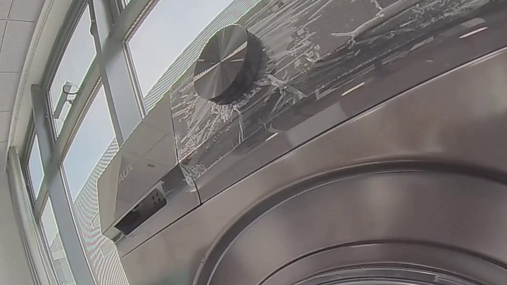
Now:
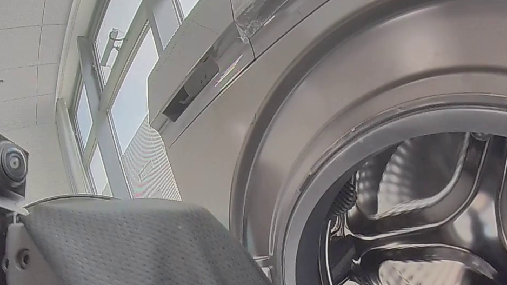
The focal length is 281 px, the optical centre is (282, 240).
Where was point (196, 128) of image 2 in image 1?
[148, 249]
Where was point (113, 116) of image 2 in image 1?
[65, 169]
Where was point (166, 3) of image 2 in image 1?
[119, 60]
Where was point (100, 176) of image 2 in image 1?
[52, 229]
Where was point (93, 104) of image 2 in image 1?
[45, 155]
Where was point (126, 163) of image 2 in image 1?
[77, 216]
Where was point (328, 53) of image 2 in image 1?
[270, 209]
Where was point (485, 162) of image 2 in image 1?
hidden
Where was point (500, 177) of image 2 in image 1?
hidden
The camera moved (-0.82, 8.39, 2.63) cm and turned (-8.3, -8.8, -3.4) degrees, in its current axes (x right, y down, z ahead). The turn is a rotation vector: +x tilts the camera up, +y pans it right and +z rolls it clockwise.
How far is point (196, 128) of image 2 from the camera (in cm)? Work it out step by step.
Same point in image 1: (148, 249)
Lens distortion: too large to triangulate
Estimated depth ≈ 29.7 cm
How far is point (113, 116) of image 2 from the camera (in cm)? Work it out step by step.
Same point in image 1: (65, 169)
Lens distortion: too large to triangulate
Estimated depth ≈ 215.6 cm
